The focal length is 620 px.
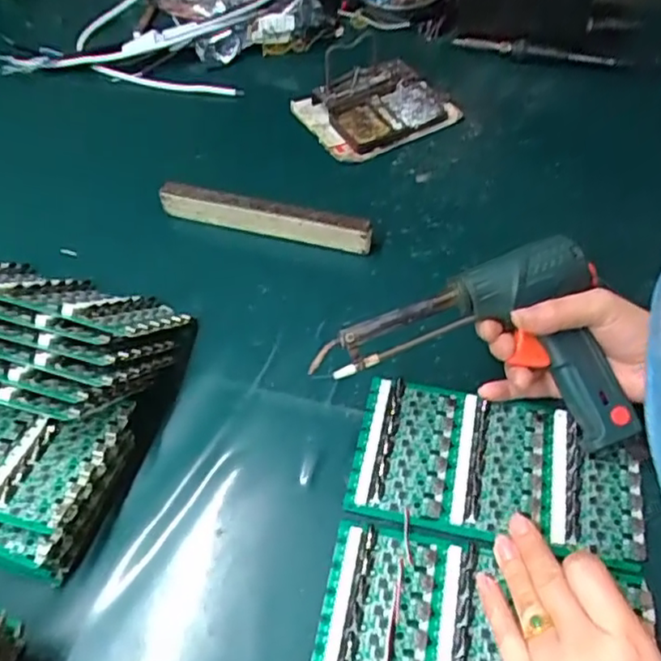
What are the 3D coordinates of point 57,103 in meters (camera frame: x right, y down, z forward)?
(-0.361, -0.300, 0.821)

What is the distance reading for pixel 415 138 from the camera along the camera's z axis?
0.618 meters

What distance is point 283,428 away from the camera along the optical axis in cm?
45.3

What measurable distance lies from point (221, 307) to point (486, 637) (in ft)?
1.012

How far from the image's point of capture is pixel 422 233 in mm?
552

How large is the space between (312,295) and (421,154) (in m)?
0.194

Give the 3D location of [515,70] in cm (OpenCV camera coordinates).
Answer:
(19.5, -27.4, 65.5)

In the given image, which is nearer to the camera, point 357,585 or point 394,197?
point 357,585

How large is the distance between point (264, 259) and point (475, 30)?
1.095 feet

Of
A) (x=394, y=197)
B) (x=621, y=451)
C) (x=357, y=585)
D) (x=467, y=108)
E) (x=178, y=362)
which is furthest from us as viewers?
(x=467, y=108)

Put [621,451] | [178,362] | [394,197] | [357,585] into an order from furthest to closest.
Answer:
[394,197]
[178,362]
[621,451]
[357,585]

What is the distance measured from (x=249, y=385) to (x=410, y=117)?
12.68 inches

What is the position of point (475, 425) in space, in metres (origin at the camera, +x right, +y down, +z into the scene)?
(0.103, 0.067, 0.438)

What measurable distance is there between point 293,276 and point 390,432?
0.178 metres

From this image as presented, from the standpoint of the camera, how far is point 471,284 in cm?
40.7

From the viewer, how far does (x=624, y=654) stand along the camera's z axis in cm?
30.3

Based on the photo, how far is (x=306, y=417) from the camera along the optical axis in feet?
1.502

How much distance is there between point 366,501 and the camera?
0.412 metres

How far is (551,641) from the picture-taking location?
32.1 cm

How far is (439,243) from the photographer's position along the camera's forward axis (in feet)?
1.791

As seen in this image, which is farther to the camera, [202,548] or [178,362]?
[178,362]

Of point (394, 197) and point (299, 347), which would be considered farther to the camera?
point (394, 197)

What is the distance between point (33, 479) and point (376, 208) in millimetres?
357
